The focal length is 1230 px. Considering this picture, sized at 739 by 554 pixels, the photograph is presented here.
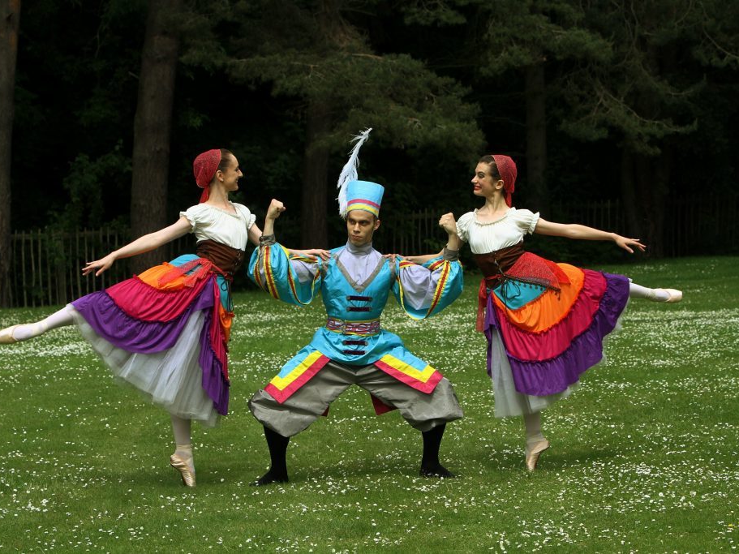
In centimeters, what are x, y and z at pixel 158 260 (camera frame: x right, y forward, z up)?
(-399, 2321, 31)

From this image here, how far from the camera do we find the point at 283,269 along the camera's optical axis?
8.23 metres

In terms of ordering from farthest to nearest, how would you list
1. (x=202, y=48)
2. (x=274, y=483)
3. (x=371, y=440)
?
(x=202, y=48)
(x=371, y=440)
(x=274, y=483)

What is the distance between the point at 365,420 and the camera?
1092cm

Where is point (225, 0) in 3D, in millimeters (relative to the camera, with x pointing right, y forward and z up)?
(-2674, 22730, 5124)

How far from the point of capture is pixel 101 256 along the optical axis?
24084 millimetres

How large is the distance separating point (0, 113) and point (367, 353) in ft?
53.9

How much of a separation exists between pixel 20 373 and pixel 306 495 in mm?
7085

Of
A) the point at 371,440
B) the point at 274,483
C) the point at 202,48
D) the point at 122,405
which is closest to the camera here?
the point at 274,483

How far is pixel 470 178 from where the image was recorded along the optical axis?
95.8 feet

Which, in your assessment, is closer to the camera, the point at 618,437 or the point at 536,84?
the point at 618,437

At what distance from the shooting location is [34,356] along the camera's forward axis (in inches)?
609

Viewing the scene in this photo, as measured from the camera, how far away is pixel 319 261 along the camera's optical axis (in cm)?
841

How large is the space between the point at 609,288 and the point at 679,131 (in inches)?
729

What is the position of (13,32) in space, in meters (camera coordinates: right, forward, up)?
(-6.59, 22.66, 4.52)

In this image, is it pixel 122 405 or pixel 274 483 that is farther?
pixel 122 405

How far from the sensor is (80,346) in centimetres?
1634

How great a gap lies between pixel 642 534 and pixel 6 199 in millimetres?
18333

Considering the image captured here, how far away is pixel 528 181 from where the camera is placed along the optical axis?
2870cm

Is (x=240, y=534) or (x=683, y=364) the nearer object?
(x=240, y=534)

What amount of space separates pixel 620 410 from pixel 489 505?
11.9ft

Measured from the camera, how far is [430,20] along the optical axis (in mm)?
24598

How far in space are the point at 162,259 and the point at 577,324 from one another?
15895mm
